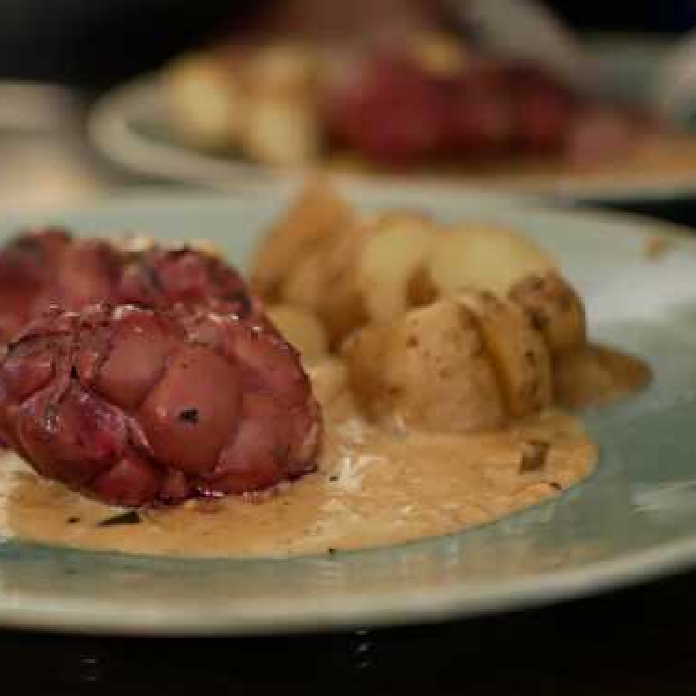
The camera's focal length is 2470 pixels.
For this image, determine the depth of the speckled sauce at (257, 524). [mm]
Around 577 millimetres.

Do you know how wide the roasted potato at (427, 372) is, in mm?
Around 42 millimetres.

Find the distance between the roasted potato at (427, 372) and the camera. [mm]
Around 634 millimetres.

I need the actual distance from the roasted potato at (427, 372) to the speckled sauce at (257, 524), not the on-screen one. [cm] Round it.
Around 8 centimetres.

